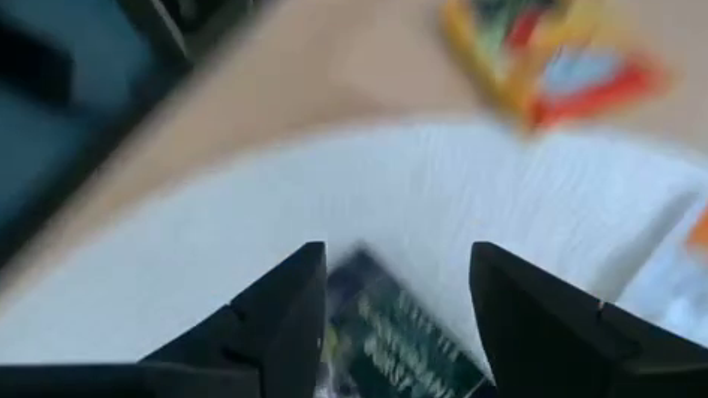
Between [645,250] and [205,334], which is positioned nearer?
[205,334]

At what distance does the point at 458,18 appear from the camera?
8.18 inches

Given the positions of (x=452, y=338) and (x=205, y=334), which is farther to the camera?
(x=452, y=338)

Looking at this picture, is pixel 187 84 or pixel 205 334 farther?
pixel 187 84

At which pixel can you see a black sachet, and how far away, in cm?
(395, 355), 14.4 cm

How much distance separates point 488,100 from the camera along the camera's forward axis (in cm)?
18.7

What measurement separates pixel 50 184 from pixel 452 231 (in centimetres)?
16.2

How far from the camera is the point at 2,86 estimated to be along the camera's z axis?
0.751 ft

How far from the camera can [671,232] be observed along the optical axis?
5.98 inches

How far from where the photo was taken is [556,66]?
18.9cm

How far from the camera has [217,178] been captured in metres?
0.185

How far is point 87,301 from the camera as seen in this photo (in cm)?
16.8

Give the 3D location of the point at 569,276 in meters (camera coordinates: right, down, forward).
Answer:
(0.067, 0.024, 0.151)

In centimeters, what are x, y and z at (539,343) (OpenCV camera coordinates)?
(2.9, 2.2, 7.5)

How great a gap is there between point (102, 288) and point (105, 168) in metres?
0.053

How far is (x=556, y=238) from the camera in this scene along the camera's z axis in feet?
0.514

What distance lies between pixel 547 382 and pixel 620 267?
93mm

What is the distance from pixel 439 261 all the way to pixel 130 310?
104 millimetres
